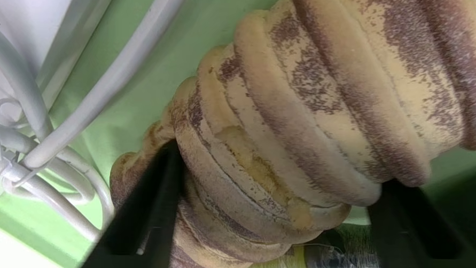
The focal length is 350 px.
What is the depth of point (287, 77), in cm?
8.0
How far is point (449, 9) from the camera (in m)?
0.066
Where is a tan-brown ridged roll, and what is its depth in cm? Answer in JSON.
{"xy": [321, 86], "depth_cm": 7.8}
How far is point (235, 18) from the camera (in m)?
0.109
